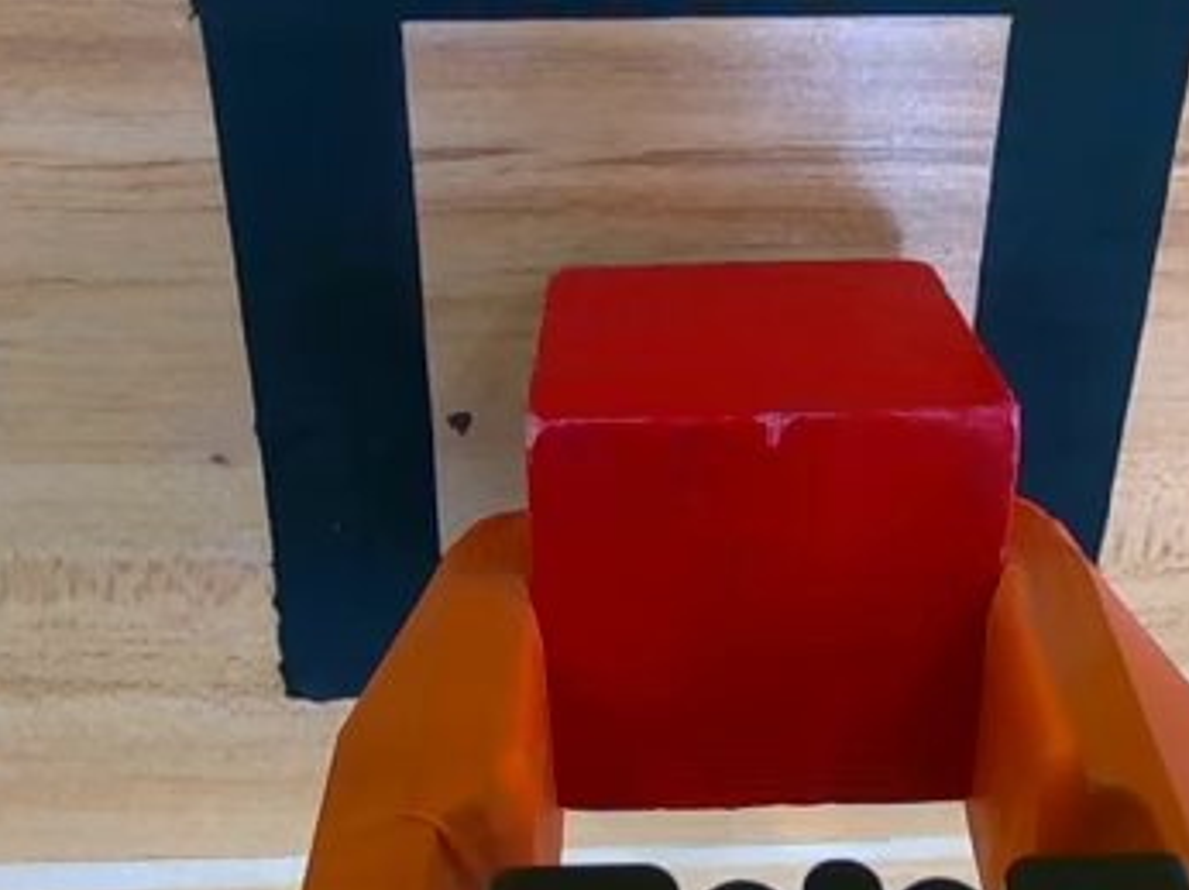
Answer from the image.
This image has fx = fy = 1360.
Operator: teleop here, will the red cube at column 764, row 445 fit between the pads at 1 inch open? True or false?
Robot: False.
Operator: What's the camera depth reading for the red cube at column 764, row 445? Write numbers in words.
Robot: Four inches.
